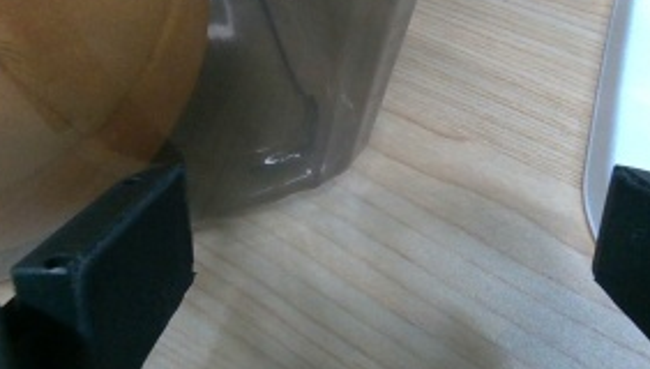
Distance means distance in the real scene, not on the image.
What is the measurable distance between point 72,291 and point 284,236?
7.5 centimetres

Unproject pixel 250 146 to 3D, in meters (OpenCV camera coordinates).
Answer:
(-0.022, -0.011, 0.146)

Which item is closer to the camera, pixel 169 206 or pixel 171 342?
pixel 169 206

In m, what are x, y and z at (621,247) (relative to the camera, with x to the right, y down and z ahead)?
(0.050, 0.011, 0.082)

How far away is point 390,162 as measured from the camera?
0.145 m

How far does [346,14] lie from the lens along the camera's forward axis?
17.6cm

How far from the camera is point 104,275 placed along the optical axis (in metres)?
0.064

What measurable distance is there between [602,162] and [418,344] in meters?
0.074

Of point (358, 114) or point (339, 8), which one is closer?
point (358, 114)

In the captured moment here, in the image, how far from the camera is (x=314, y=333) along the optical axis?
12.0 cm

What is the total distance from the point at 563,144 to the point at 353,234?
0.235ft

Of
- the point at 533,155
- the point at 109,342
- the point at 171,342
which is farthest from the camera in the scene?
the point at 533,155

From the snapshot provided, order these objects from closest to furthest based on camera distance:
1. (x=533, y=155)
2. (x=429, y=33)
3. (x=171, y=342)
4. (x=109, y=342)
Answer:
(x=109, y=342) → (x=171, y=342) → (x=533, y=155) → (x=429, y=33)

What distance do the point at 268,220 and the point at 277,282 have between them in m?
0.017

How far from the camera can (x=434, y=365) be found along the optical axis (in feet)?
0.383

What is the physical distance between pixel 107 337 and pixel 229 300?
5.9 centimetres

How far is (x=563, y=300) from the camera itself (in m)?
0.125

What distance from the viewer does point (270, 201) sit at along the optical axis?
0.450 ft

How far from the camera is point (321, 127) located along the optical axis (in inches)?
5.91

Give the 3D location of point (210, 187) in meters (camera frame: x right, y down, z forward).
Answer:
(-0.031, 0.001, 0.139)

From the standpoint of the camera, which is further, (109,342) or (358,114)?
(358,114)

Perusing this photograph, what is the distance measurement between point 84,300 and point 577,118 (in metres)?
0.148

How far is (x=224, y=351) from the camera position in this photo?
0.385ft
